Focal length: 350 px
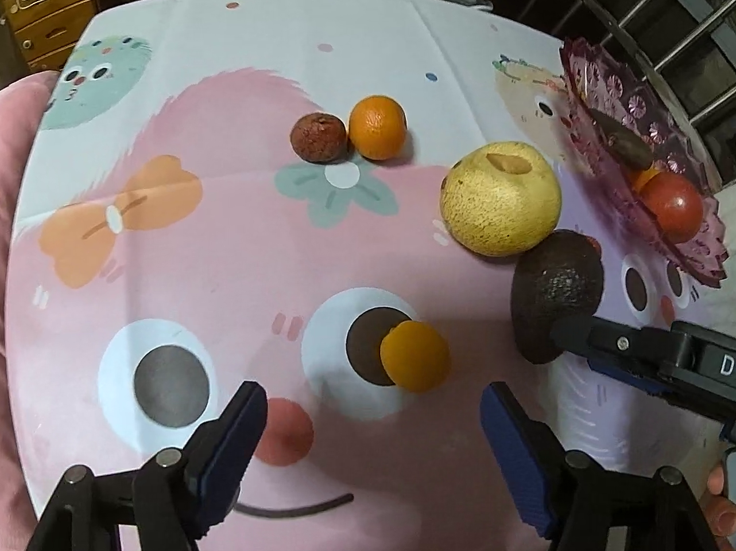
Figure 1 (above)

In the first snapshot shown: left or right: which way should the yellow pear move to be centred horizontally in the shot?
left
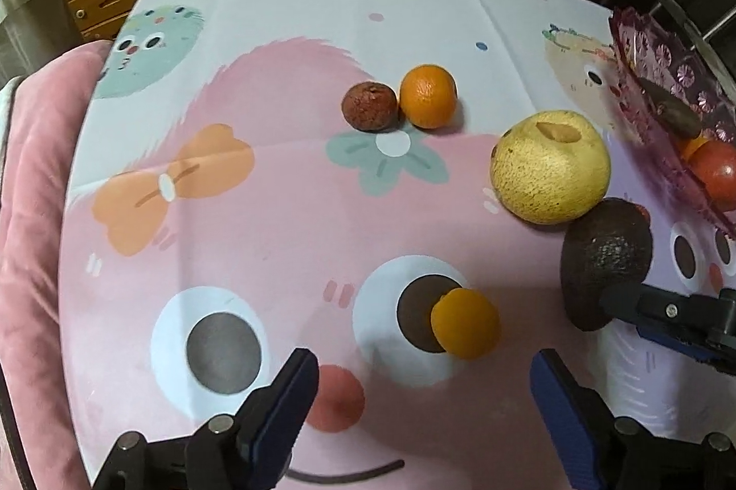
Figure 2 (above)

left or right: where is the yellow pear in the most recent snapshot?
right
